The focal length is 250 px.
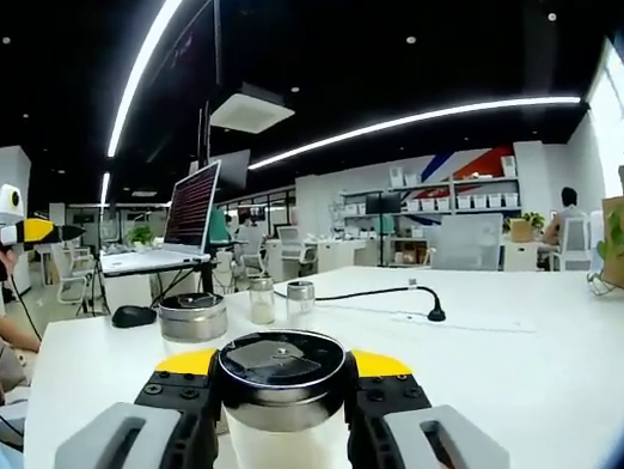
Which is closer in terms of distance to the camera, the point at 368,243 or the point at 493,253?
the point at 493,253

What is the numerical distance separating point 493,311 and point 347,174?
5292mm

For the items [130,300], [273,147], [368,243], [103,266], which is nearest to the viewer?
[103,266]

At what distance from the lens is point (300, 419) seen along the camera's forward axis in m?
0.074

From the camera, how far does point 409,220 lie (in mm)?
5053

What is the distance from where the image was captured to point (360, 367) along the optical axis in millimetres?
84

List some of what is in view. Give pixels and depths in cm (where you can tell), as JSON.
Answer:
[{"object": "wide brushed-metal lid", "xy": [283, 425], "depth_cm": 7.3}, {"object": "open laptop", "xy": [173, 227], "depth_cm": 72.0}, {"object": "white table", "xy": [526, 359]}]

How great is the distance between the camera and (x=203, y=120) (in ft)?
2.371

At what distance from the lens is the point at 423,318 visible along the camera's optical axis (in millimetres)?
430

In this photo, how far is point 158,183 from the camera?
434.1cm

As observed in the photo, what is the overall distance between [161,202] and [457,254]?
515.9 cm

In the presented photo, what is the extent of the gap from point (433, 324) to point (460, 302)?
0.168 metres

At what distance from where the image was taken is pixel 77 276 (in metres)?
1.637

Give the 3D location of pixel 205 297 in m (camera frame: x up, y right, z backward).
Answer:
(-0.050, -0.084, -0.182)

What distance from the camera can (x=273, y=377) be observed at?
0.253 feet

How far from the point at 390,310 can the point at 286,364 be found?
0.465 meters

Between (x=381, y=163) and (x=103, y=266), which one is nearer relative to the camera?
(x=103, y=266)

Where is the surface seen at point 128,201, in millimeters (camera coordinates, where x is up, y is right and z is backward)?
(699, -3709, -4124)
